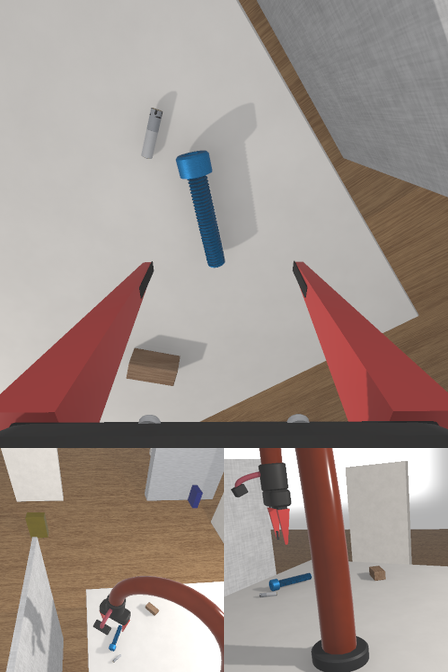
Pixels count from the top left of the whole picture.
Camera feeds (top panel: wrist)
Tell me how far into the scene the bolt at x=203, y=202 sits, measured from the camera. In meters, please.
0.242 m
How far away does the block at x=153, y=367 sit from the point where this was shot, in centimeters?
33.3 cm
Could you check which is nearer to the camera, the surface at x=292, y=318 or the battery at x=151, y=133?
The battery at x=151, y=133
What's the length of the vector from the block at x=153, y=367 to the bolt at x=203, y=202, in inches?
9.3 in
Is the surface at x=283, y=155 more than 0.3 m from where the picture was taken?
No
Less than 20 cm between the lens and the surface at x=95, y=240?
No
